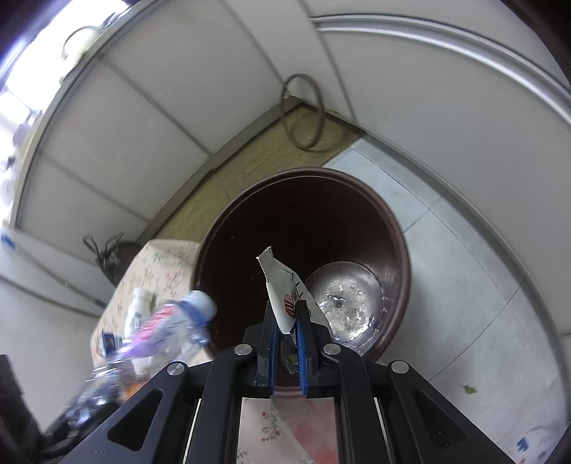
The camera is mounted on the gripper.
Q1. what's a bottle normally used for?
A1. holding liquids

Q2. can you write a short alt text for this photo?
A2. a black gripper holds a crumpled white scrap over a round dark brown container.

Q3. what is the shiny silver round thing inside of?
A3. the dark brown container

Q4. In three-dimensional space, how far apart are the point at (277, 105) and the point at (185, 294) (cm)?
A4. 78.8 centimeters

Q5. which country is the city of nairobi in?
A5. kenya

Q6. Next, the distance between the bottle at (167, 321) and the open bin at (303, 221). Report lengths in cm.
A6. 25.4 centimeters

